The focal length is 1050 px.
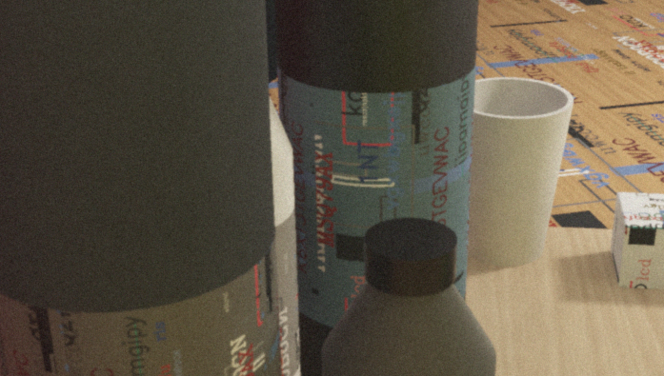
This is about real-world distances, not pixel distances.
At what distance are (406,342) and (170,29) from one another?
133 mm

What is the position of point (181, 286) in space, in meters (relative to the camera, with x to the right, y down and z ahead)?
(-0.040, 0.026, 0.277)

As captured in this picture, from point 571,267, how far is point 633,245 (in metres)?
0.046

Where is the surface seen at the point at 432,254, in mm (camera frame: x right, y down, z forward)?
(31, 21, 325)

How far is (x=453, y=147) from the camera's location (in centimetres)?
45.1

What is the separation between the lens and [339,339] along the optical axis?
0.345 m

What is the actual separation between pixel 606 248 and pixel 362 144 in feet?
0.822

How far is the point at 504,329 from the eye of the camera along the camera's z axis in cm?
54.8

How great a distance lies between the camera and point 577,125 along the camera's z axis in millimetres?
812

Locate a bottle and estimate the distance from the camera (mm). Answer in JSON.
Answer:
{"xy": [409, 338], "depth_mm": 329}

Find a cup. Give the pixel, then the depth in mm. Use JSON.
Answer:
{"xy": [514, 167], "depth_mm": 575}

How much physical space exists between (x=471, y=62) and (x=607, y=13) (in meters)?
0.704

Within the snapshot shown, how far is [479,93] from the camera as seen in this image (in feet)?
2.025

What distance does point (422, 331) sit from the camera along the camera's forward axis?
1.081 ft

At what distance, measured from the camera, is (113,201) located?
0.858 feet

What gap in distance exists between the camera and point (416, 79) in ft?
1.397
